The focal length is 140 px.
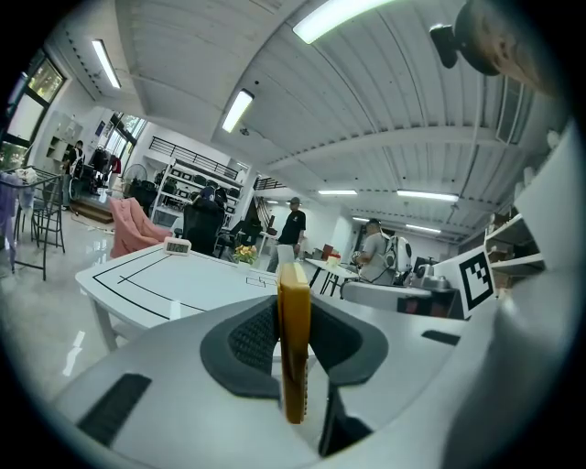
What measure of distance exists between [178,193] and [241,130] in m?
1.956

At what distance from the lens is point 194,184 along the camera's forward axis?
2725 millimetres

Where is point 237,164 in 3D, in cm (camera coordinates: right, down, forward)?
(-182.9, -227.8, 433.2)

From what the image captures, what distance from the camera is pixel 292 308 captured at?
0.087 meters

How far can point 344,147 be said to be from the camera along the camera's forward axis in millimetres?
2173

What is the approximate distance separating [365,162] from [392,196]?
4.942ft

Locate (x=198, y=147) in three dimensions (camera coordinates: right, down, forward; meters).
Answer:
(-2.859, -2.584, 3.421)

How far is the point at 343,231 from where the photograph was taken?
4775mm

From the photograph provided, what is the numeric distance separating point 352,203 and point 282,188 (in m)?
2.674

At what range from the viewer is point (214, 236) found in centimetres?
175.5

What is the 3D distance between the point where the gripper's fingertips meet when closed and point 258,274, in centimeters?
71.3

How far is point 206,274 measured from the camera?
1.788ft

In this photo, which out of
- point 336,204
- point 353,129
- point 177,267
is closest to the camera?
point 177,267

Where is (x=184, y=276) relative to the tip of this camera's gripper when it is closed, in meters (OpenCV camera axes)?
(-0.428, 0.128, 0.343)

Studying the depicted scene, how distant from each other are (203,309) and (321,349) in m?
0.408

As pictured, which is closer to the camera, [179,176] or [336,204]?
[179,176]

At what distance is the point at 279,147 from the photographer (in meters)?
3.018

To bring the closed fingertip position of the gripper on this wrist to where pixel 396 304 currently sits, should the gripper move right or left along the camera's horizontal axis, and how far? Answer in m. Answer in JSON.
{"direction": "right", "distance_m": 0.102}

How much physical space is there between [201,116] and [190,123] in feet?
1.775

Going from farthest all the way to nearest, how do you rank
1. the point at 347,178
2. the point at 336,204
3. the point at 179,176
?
the point at 336,204, the point at 347,178, the point at 179,176

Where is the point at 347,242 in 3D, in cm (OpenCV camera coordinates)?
(206.5, 43.3, 480.7)

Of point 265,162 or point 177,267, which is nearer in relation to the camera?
point 177,267

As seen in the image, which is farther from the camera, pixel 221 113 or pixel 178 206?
pixel 178 206

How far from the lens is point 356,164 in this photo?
2686mm

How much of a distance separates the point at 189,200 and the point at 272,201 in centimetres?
311.8

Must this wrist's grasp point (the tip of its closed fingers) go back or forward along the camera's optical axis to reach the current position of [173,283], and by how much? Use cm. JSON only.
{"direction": "forward", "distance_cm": 26.9}

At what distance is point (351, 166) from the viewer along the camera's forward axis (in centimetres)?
282.8
